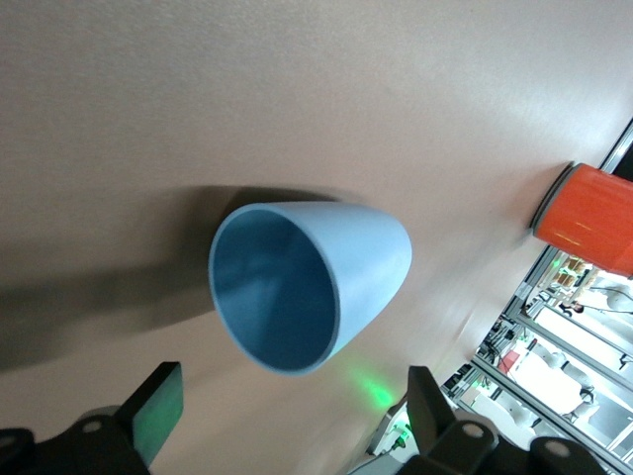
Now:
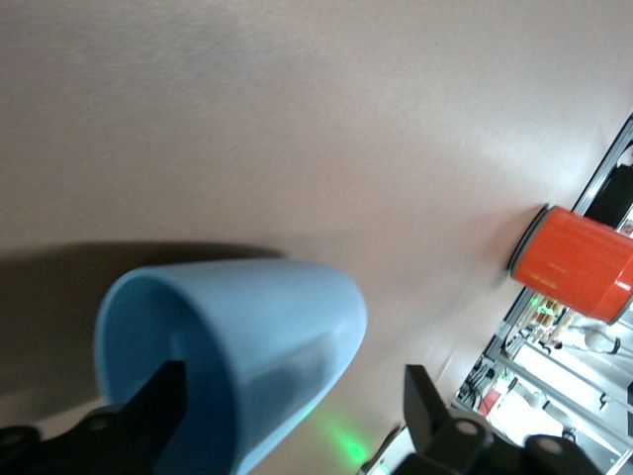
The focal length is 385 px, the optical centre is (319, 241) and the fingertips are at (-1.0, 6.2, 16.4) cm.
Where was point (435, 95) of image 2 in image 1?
[469, 58]
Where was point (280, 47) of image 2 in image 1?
[348, 25]
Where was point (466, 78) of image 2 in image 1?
[497, 40]
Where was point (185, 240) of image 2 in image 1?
[272, 186]
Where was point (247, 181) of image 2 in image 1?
[318, 137]
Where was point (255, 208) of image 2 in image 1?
[322, 160]
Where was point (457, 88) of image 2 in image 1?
[489, 50]
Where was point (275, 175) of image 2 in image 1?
[338, 132]
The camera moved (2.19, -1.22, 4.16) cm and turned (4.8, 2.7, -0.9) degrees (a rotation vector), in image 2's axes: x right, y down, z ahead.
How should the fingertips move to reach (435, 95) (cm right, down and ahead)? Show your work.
In image 1: (469, 58)
Lens distortion: small, but the point shifts too little to triangulate reliably
Depth by eye ~ 25.3 cm
Right of the camera = (x - centre x) * depth / focal length = (435 - 319) * 25.3 / 385 = 7.6 cm
Down from the camera = (y - centre y) * depth / focal length = (95 - 241) * 25.3 / 385 = -9.6 cm
From the fingertips = (right, down, depth) - fingertips = (7.6, -9.6, 25.3) - (-1.0, 6.2, 16.4) = (8.6, -15.8, 8.9) cm
Between the fingers? no
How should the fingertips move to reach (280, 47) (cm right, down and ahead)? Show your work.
In image 1: (348, 25)
Lens distortion: small
Corrected for the turn = (348, 25) rotated by (-4.8, -2.7, 0.9) degrees = (332, 66)
Disparity in x = 332 - 280 = 52 px
Pixels from centre = 332 - 319 = 13 px
Depth = (focal length * move right - pixels from centre * move ahead) / disparity = (385 * 2.19 - 13 * 4.16) / 52 = (843.15 - 54.08) / 52 = 789.07 / 52 = 15.2 cm
Right of the camera = (x - centre x) * depth / focal length = (280 - 319) * 15.2 / 385 = -1.5 cm
Down from the camera = (y - centre y) * depth / focal length = (47 - 241) * 15.2 / 385 = -7.7 cm
From the fingertips = (right, down, depth) - fingertips = (-1.5, -7.7, 15.2) - (-1.0, 6.2, 16.4) = (-0.5, -13.9, -1.2) cm
Between the fingers? no
